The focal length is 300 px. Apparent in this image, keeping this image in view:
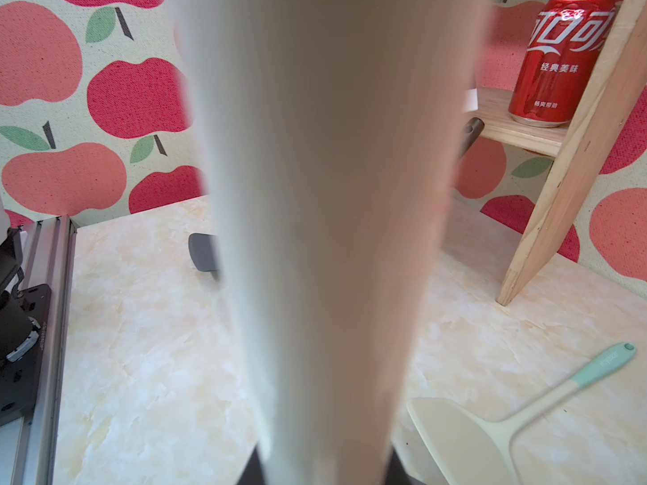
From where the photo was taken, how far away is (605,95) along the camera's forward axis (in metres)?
0.277

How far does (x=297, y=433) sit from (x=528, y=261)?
0.416 metres

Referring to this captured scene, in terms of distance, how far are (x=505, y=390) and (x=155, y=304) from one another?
450 millimetres

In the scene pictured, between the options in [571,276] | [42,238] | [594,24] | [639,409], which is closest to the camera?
[594,24]

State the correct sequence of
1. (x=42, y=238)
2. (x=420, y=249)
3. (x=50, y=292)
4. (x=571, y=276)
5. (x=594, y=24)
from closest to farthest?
(x=420, y=249)
(x=594, y=24)
(x=50, y=292)
(x=571, y=276)
(x=42, y=238)

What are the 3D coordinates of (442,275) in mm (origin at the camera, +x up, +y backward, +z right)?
(-47, -474, 187)

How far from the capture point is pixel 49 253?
1.660ft

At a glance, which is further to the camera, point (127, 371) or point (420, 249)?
point (127, 371)

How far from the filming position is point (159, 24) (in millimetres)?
519

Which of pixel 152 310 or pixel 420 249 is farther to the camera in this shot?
pixel 152 310

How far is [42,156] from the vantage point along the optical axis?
53.3cm

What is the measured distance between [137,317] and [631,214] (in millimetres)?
721

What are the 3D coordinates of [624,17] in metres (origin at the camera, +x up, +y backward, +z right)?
(0.169, -0.238, 0.242)

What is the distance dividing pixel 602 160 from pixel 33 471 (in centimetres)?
72.1

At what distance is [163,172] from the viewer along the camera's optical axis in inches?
25.47

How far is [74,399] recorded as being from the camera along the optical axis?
0.320 metres

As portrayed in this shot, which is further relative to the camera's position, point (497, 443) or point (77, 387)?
point (77, 387)

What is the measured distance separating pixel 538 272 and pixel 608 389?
0.592 feet

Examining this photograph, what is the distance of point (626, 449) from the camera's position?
292mm

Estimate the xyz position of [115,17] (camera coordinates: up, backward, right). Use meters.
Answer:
(0.353, -0.487, -0.351)

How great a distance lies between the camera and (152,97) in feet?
1.863

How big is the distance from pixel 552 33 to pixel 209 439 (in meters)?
0.501

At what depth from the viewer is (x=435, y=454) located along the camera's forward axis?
0.278 m
